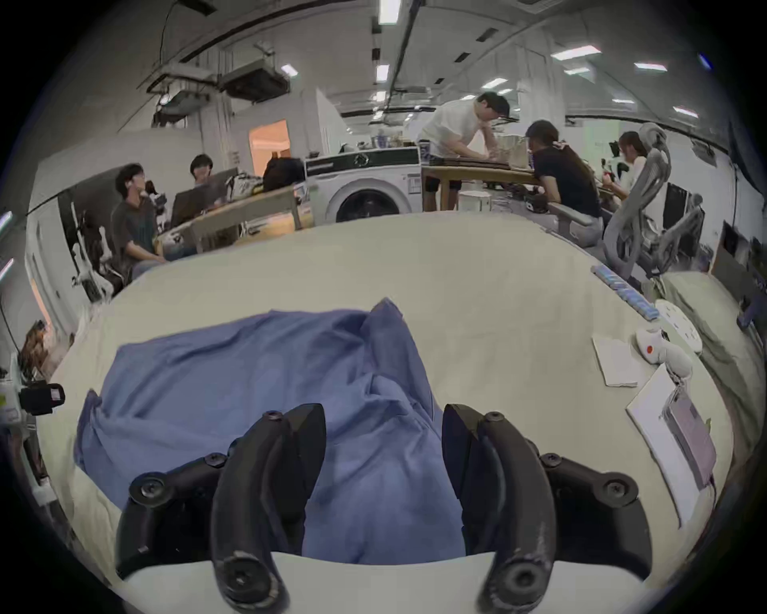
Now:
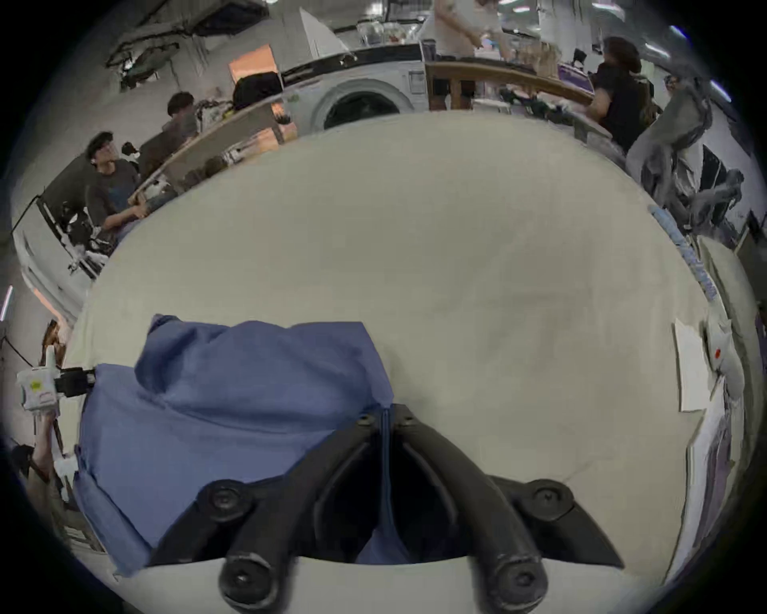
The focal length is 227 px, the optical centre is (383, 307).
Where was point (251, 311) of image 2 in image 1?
hidden
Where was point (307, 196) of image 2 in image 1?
[345, 278]
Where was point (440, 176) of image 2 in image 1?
[432, 270]
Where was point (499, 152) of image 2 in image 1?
[472, 249]
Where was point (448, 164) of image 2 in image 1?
[437, 261]
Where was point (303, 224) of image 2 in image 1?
[348, 296]
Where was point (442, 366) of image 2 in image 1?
[437, 363]
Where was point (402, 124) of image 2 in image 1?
[403, 225]
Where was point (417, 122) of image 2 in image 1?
[414, 223]
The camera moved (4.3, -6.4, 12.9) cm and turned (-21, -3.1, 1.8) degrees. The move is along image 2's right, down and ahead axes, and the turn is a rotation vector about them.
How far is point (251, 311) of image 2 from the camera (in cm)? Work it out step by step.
In image 1: hidden, so can't triangulate
Depth by eye ≈ 16.5 cm
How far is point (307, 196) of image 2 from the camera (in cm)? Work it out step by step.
In image 1: (345, 278)
Lens distortion: too large to triangulate
Depth by eye ≈ 26.2 cm
